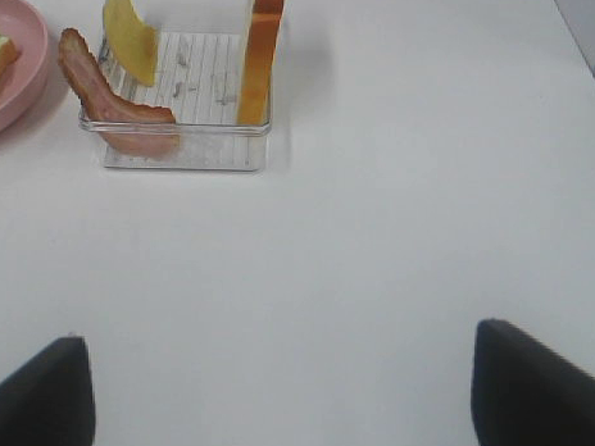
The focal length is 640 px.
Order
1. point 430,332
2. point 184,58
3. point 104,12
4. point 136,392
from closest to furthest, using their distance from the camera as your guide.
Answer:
point 136,392 → point 430,332 → point 104,12 → point 184,58

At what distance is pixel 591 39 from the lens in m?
0.565

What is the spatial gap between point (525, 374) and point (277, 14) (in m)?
0.359

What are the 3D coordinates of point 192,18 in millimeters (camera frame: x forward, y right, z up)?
(567, -93, 183)

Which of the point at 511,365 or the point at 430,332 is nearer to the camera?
the point at 511,365

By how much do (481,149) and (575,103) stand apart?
0.337 feet

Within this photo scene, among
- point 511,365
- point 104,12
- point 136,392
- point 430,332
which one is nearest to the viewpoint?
point 511,365

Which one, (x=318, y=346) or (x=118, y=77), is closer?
(x=318, y=346)

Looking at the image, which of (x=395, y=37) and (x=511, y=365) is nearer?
(x=511, y=365)

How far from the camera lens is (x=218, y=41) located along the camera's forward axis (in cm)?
56.6

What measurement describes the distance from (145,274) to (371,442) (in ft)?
0.562

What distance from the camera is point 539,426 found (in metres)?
0.098

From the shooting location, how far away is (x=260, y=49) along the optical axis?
0.431m

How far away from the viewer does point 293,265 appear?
1.377 ft

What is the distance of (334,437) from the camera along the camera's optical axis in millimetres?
351

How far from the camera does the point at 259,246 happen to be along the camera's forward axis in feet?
1.406

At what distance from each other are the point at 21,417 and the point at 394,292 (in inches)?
13.30

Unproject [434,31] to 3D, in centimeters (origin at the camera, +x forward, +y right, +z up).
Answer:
(58.7, 12.4, 17.5)

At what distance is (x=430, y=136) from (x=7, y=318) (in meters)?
0.327

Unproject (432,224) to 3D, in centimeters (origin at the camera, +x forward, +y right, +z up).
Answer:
(44.7, 9.3, -0.1)

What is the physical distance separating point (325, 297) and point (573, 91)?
0.297 metres

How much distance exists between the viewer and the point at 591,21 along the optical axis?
22.23 inches

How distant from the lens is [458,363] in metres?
0.383
